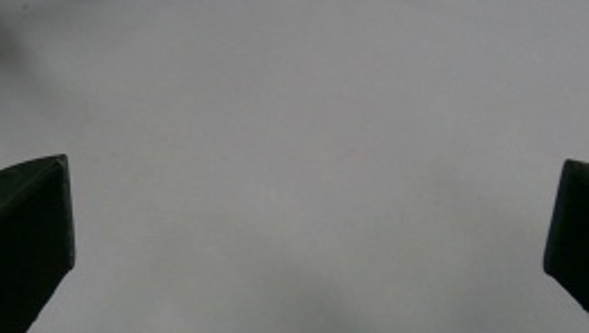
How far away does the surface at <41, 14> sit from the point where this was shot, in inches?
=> 13.6 in
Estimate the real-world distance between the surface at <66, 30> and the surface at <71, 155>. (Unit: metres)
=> 0.118 m
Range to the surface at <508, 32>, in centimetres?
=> 22.9 cm
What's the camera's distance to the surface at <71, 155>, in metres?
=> 0.255 m
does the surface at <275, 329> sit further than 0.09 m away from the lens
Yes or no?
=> yes
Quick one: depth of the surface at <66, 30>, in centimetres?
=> 32.4 cm
